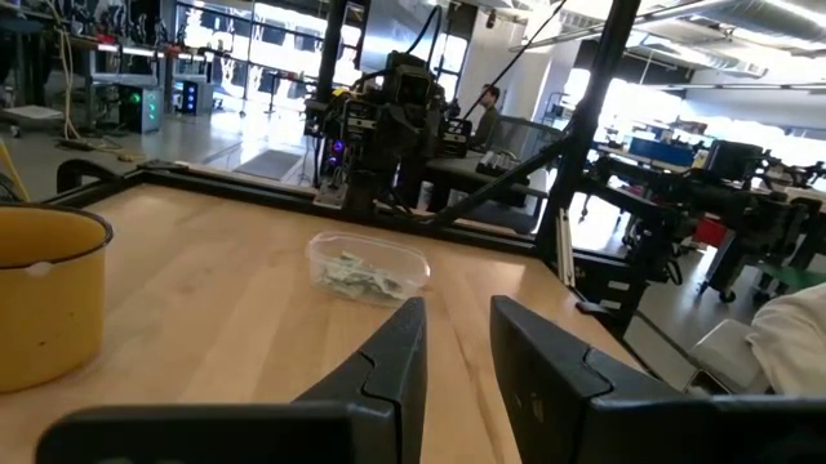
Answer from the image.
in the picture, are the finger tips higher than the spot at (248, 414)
Yes.
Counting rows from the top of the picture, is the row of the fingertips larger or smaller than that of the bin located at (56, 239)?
The row number is larger for the fingertips.
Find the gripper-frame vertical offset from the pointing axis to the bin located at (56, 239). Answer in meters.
The TCP, moving up or down in the gripper frame to center on the bin located at (56, 239), needs to go 0.054m down.
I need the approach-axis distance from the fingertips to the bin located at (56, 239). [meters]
The approach-axis offset between the TCP and the bin located at (56, 239) is 0.198m.
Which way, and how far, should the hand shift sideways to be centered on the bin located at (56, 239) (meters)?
Compared with the fingertips, the bin located at (56, 239) sits off to the side by 0.286m left.
